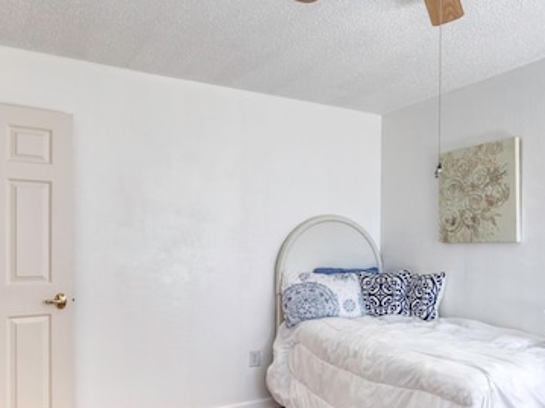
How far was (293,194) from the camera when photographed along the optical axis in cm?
369

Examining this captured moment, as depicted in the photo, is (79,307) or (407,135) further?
(407,135)

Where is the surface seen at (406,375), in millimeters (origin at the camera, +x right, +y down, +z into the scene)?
(643, 825, 2146)

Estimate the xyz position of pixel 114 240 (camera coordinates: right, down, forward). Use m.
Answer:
(-0.98, 0.24, 3.14)

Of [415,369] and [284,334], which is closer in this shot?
[415,369]

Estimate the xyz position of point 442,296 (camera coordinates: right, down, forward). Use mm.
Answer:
(1249, 678, 3281)

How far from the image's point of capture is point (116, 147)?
320 centimetres

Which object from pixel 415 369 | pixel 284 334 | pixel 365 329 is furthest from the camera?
pixel 284 334

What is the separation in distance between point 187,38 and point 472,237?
7.04 ft

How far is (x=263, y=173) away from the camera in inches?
141

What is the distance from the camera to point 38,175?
9.46 feet

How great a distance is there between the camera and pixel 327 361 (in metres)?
2.73

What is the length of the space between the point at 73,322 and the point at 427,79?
2.73m

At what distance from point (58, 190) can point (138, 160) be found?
1.72 ft

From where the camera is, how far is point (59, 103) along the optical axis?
3.11m

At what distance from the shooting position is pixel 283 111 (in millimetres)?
3702

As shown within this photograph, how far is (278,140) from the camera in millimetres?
3670

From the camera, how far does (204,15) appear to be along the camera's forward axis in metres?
2.45

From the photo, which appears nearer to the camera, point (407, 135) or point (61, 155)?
point (61, 155)

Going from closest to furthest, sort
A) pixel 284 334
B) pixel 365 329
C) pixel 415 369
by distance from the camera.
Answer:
pixel 415 369 → pixel 365 329 → pixel 284 334

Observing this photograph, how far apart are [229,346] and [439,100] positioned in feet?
7.79

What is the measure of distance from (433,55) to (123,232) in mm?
2218

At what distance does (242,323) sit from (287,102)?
171 cm
